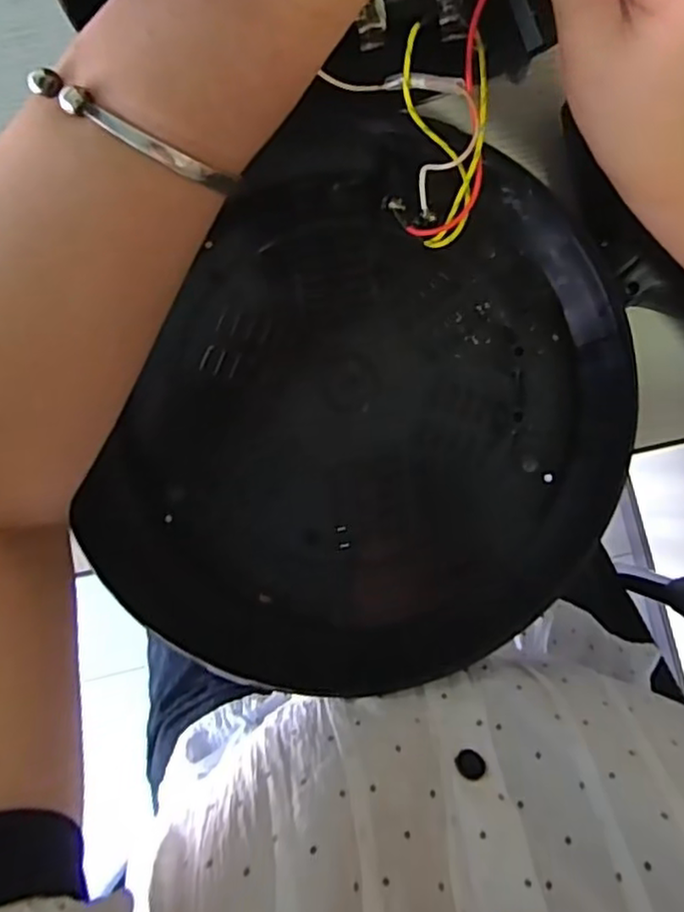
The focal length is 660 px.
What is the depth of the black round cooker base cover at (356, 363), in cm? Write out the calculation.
Endpoints: (511, 157), (247, 684)
Physical size ≈ 27.6 cm
Size in the image = √((511 - 247)² + (684 - 157)²) = 589 px
Depth = focal length · physical size / size in the image = 660 · 27.6 / 589 = 30.9 cm
